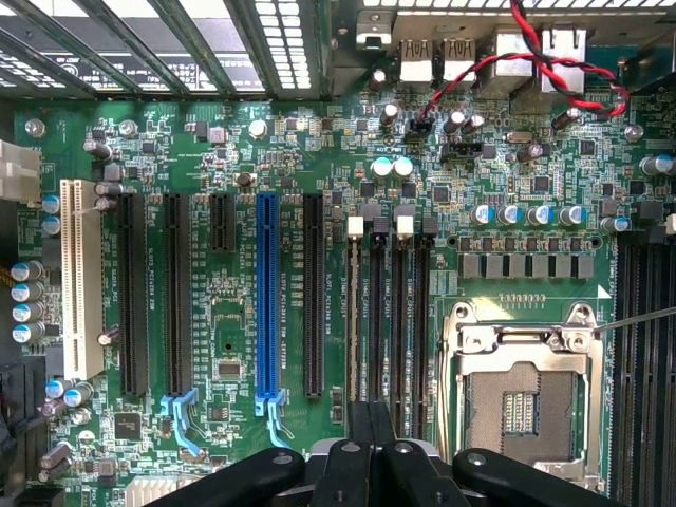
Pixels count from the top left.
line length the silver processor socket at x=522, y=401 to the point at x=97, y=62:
22.9 cm
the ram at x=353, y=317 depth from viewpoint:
19.0 cm
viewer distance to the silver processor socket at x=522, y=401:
19.4 cm
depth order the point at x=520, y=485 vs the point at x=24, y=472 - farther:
the point at x=24, y=472
